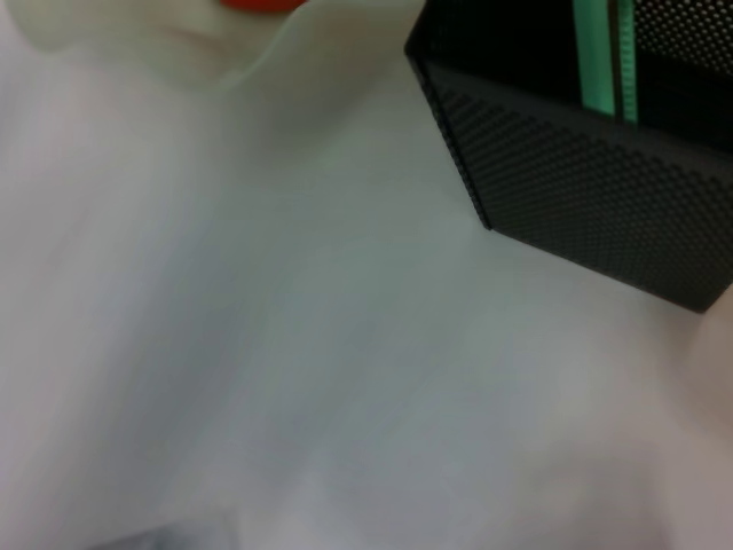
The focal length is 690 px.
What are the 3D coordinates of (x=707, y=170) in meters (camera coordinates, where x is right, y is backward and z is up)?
(0.055, -0.116, 0.018)

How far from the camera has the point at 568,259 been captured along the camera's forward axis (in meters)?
0.215

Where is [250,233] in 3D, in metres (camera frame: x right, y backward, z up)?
(-0.045, -0.249, 0.016)

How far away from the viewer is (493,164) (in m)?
0.161

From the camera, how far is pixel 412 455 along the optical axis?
21.5cm

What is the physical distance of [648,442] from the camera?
198 mm

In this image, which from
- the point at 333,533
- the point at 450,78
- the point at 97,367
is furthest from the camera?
the point at 97,367

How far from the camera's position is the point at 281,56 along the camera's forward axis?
26.4 centimetres

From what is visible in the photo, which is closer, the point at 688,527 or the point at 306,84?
the point at 688,527

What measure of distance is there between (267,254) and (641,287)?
12.4 centimetres

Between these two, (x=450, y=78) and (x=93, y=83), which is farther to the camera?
(x=93, y=83)

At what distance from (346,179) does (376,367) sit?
67 mm

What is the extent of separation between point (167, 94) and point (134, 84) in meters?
0.017

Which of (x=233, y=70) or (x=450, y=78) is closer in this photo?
(x=450, y=78)

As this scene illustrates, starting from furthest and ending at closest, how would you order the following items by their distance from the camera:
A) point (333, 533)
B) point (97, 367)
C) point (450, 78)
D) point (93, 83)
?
point (93, 83) → point (97, 367) → point (333, 533) → point (450, 78)

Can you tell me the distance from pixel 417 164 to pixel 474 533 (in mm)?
120

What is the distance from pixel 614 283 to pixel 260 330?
0.382 ft

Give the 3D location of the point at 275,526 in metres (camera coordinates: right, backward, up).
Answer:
(-0.031, -0.222, -0.079)

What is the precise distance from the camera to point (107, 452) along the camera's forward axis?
24.4 cm

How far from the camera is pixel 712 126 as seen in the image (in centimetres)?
20.9

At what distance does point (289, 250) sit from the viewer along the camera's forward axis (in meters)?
0.244

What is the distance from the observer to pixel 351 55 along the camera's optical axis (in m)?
0.256
